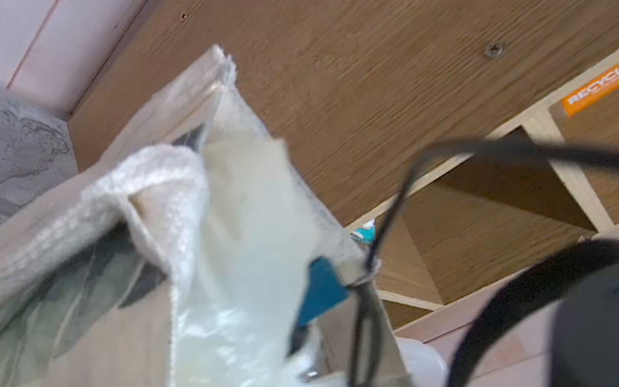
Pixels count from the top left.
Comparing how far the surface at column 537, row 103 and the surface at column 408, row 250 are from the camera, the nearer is the surface at column 537, row 103.
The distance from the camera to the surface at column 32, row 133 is 46.4 centimeters.
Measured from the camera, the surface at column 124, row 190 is 10.8 centimeters away.
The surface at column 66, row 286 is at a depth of 10.7 centimeters.
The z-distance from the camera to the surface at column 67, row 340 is 10.0 centimeters.
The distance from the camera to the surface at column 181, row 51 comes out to 44.4 centimeters.
